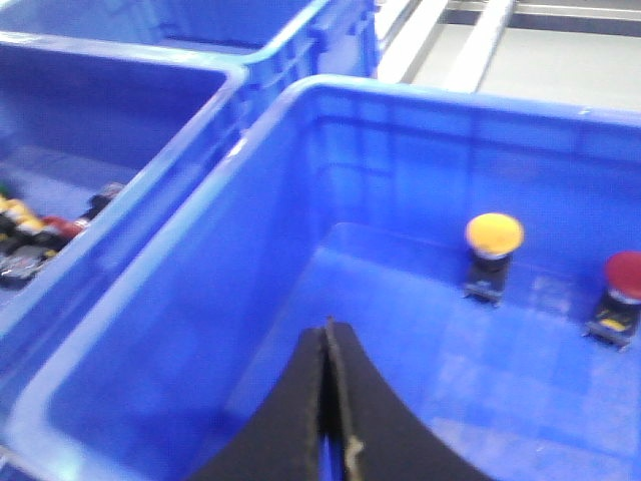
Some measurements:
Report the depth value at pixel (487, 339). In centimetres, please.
~39.7 cm
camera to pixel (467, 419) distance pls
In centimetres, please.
~35.8 cm
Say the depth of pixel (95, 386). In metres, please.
~0.257 m
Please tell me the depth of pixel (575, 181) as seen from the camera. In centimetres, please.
~35.6 cm
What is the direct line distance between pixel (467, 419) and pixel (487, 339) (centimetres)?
~6.9 cm
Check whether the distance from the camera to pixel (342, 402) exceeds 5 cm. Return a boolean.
true
